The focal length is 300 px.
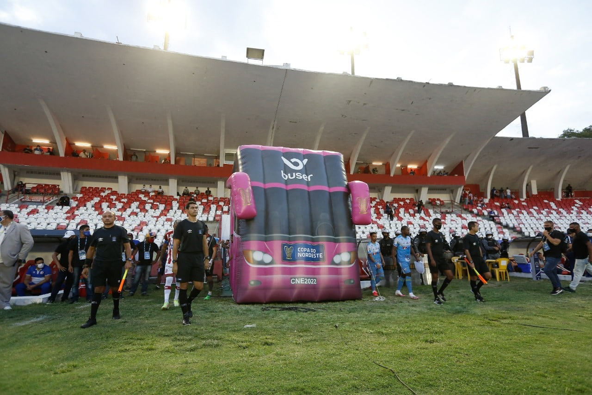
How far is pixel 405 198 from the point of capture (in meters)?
25.3

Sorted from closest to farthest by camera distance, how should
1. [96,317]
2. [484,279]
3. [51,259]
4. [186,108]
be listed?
[96,317] < [484,279] < [51,259] < [186,108]

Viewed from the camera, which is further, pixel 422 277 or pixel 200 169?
pixel 200 169

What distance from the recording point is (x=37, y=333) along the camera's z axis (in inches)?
156

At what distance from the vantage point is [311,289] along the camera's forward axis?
6.33 m

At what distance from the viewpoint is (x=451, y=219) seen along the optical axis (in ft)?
65.8

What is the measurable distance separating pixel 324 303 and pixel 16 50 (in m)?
17.5

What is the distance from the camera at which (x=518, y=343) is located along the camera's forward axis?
333 centimetres

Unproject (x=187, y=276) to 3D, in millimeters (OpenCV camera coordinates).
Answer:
(-1632, 1190, 4543)

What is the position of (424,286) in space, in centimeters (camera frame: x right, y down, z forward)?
(380, 262, 891)

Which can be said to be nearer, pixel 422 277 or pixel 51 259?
pixel 422 277

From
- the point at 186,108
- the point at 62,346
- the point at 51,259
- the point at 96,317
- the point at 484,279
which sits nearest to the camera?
the point at 62,346

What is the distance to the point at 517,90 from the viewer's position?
17.8 meters

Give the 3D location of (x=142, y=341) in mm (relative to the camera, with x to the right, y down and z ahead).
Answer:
(-1791, 1675, 3516)

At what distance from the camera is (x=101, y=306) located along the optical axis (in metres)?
5.83

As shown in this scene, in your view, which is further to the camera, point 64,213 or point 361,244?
point 64,213

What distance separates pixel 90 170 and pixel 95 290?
61.6ft

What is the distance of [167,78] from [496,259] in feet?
56.3

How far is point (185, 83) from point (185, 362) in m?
16.4

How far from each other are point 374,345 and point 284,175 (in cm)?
452

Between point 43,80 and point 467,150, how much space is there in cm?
2812

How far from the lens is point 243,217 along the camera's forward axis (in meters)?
6.27

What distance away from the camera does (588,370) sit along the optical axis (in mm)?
2586
